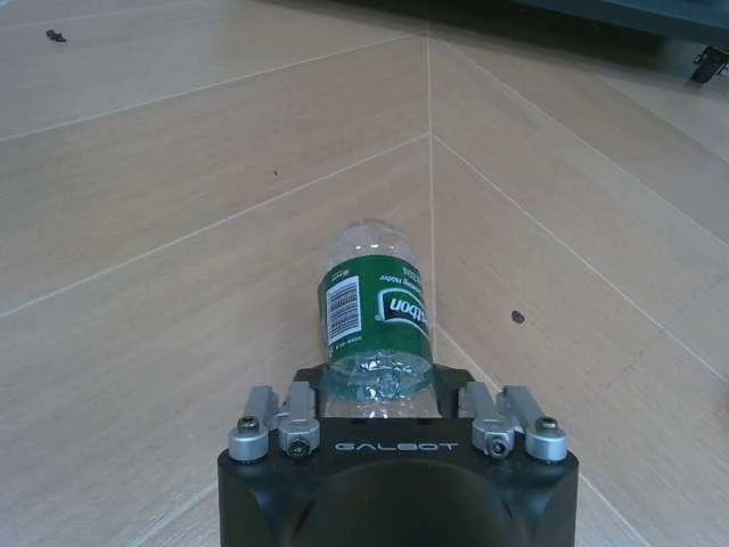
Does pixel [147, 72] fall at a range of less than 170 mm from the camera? no
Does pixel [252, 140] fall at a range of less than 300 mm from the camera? no
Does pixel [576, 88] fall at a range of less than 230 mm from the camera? no
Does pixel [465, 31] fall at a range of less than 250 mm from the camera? no
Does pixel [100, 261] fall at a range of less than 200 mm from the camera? no
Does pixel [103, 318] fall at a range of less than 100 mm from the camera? no
